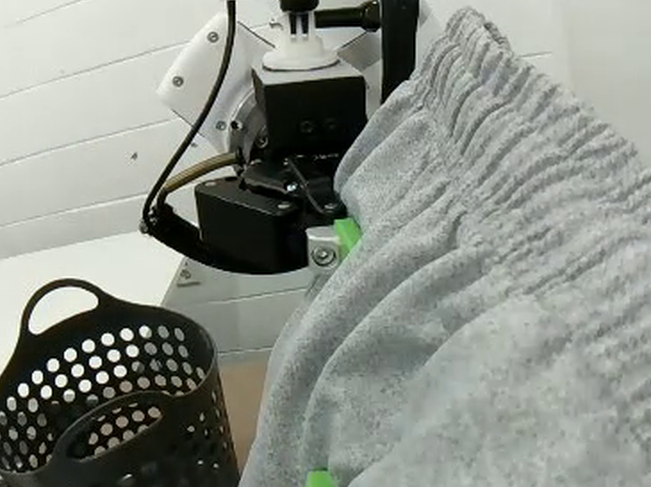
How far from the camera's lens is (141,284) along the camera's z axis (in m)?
1.155

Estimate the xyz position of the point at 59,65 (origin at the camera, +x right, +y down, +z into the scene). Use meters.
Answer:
(-0.710, -0.498, 1.607)

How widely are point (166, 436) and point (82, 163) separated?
137.4 centimetres

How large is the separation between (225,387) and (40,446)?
10.33 inches

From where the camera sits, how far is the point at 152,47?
1.605 metres

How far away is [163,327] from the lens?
0.645 m

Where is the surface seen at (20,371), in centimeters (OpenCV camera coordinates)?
(-32.3, 13.3, 62.1)

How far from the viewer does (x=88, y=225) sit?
1.778 m

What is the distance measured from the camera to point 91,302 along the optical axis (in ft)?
3.704

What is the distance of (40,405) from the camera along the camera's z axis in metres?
0.644

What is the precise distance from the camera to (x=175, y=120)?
1676 mm

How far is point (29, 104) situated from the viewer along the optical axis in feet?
5.388

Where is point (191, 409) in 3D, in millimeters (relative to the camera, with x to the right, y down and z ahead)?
(-114, 141, 528)

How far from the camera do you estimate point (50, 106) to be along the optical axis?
1.645 metres

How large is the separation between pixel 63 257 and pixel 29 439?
0.784 meters
